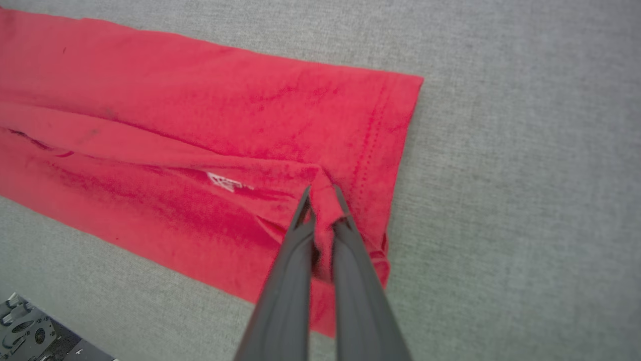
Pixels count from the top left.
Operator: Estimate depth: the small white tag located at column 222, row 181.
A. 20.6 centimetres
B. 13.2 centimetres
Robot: B. 13.2 centimetres
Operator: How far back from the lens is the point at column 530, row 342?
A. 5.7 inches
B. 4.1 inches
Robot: B. 4.1 inches
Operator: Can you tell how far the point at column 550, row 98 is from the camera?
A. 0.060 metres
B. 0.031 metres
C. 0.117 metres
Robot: C. 0.117 metres
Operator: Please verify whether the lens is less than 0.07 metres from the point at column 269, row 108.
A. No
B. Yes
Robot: A. No
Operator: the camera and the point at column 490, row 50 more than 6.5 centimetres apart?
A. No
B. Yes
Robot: B. Yes
